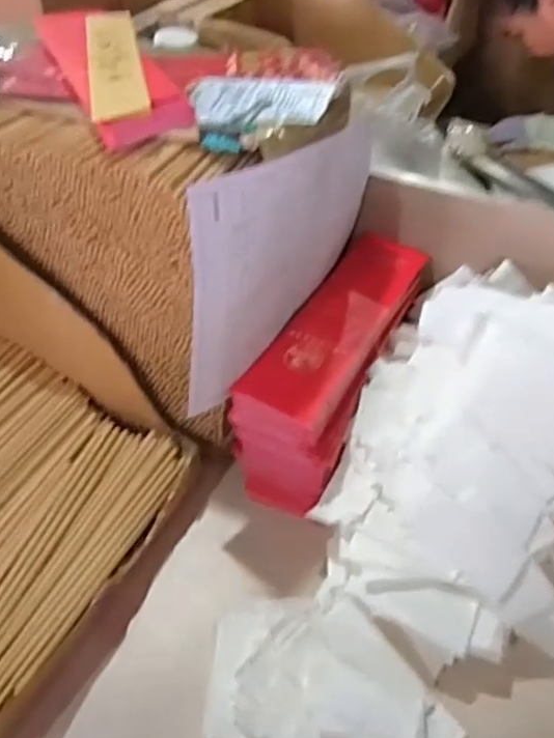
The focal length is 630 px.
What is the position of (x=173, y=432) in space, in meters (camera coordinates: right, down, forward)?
(-0.101, 0.060, 0.623)

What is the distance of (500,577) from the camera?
49.9 cm

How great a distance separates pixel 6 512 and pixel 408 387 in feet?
1.225

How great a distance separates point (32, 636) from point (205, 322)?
0.892 ft

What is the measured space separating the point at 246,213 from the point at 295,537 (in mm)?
383

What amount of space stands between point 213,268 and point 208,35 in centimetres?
67.7

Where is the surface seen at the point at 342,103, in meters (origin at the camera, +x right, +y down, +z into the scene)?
(0.063, -0.257, 0.591)

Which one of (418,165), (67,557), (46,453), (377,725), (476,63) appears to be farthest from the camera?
(476,63)

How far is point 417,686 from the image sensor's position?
1.651 feet

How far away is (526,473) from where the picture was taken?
1.673 feet

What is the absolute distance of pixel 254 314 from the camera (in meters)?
0.551

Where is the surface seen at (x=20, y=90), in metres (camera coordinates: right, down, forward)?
(-0.244, -0.266, 0.576)

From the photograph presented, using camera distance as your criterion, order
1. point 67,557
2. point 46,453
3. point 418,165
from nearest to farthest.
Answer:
point 67,557 → point 46,453 → point 418,165

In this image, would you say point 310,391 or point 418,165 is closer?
point 310,391

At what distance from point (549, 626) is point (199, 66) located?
2.206ft

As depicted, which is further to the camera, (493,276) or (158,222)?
(493,276)

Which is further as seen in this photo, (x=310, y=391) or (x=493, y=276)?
(x=493, y=276)

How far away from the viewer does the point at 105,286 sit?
1.910 feet

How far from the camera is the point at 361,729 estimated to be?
47.5cm

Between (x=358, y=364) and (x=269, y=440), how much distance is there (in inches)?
4.23

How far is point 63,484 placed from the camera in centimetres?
58.6

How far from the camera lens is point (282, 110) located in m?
0.521

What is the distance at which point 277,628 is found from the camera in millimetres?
502
